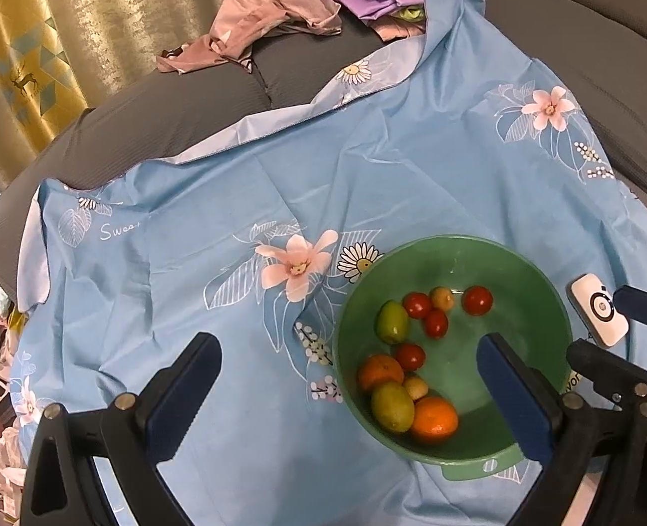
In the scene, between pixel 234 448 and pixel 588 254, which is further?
pixel 588 254

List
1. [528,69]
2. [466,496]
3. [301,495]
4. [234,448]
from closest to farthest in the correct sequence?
[466,496] < [301,495] < [234,448] < [528,69]

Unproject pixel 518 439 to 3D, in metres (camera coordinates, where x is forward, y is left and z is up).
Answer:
(0.067, -0.056, -0.054)

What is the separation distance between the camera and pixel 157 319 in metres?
0.340

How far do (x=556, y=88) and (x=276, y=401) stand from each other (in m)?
0.687

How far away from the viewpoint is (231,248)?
0.412 m

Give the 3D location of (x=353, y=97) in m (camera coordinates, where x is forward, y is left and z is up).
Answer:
(0.521, -0.052, 0.313)

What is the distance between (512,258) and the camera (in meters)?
0.247

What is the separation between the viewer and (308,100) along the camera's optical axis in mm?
529

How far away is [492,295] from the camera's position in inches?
11.24

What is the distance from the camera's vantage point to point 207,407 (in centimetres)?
29.9

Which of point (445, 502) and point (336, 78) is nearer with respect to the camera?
point (445, 502)

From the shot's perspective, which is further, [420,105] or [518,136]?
[420,105]

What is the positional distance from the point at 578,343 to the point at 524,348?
0.168 m

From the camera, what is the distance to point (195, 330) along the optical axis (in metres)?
0.345

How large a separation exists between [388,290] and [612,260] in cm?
33.0

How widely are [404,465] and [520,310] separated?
185 mm

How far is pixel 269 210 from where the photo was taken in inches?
17.11

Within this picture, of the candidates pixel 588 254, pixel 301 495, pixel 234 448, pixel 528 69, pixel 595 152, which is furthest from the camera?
pixel 528 69

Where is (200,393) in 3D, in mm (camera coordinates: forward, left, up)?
(92, 43, -44)

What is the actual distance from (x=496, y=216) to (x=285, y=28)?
1.700ft

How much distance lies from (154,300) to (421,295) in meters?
0.343

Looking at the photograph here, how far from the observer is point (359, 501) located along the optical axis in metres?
0.207
